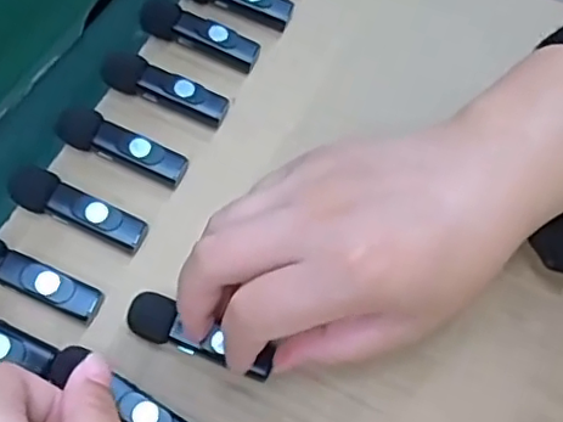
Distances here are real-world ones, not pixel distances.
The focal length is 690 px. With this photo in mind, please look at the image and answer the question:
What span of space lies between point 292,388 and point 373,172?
0.104 meters

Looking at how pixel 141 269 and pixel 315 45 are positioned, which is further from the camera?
pixel 315 45

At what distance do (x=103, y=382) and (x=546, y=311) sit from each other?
0.671ft

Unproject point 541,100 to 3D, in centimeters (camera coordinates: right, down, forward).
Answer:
(10.0, -4.3, 27.0)

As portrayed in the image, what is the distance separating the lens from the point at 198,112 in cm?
34.1

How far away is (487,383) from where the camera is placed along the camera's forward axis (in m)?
0.310

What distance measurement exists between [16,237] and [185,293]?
0.346 feet

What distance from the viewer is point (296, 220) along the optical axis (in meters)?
0.249

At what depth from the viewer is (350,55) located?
376mm

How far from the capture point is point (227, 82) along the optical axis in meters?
0.365

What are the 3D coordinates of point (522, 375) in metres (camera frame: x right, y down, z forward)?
(0.108, 0.074, 0.313)

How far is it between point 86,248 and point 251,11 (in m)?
0.155

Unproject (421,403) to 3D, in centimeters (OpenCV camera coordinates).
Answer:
(6.1, 8.4, 30.4)

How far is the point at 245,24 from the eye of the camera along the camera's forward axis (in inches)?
14.90

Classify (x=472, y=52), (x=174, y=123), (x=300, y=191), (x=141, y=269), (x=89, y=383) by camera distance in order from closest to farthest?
(x=89, y=383)
(x=300, y=191)
(x=141, y=269)
(x=174, y=123)
(x=472, y=52)

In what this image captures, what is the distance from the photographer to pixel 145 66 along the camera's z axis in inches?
13.62

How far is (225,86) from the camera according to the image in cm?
36.4

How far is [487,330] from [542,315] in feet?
0.095

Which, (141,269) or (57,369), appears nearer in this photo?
(57,369)

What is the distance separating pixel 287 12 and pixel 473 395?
21.5 centimetres

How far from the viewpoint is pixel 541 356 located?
1.039 ft

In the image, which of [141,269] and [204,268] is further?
[141,269]

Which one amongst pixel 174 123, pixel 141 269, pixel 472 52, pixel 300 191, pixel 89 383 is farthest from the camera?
pixel 472 52
